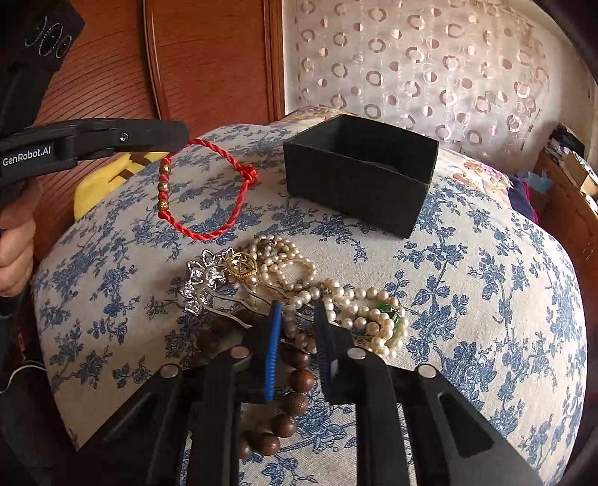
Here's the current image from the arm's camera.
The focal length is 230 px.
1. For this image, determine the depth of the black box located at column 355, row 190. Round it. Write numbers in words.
Eighteen centimetres.
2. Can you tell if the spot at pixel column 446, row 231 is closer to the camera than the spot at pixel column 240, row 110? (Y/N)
Y.
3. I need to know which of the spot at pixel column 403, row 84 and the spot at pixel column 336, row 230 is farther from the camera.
The spot at pixel column 403, row 84.
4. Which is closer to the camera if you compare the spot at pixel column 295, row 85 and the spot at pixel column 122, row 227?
The spot at pixel column 122, row 227.
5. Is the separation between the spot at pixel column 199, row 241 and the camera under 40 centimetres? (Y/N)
Y.
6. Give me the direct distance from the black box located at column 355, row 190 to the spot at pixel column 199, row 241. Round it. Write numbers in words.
Fourteen centimetres.
